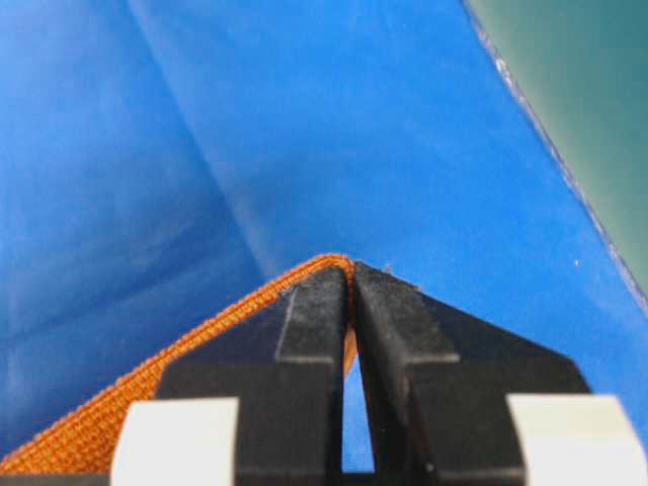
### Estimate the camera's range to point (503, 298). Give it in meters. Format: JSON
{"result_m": 0.313}

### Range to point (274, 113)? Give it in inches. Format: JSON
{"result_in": 12.7}

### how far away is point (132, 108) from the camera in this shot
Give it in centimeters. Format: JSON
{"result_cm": 31.2}

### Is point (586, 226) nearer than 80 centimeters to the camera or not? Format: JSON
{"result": true}

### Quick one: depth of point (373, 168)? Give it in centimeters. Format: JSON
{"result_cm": 32.2}

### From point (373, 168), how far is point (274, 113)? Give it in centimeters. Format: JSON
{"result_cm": 5.5}

